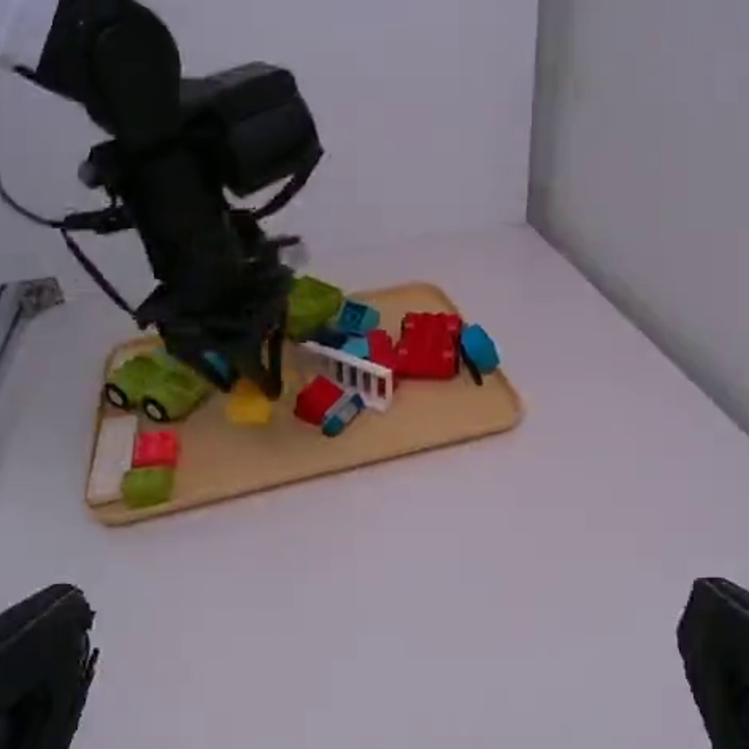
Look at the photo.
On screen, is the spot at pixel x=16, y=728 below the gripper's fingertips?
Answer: yes
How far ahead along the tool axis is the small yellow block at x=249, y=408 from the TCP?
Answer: 14.8 inches
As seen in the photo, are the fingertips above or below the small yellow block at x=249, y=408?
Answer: below
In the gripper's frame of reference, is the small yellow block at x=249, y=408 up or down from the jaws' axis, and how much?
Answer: 6.4 inches down
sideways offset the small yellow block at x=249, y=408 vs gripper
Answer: 4.4 inches left
